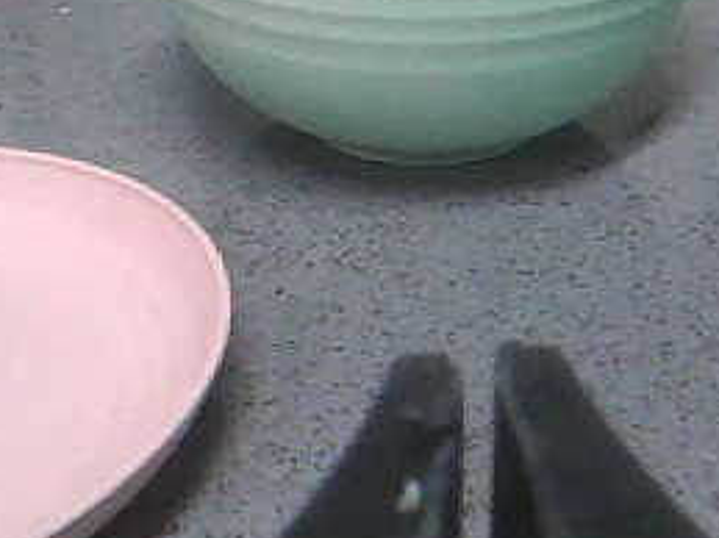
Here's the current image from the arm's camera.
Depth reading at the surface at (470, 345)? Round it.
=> around 14 inches
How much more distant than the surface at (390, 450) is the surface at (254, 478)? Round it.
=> around 9 inches
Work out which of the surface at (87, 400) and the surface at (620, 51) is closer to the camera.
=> the surface at (87, 400)
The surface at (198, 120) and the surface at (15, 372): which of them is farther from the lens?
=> the surface at (198, 120)
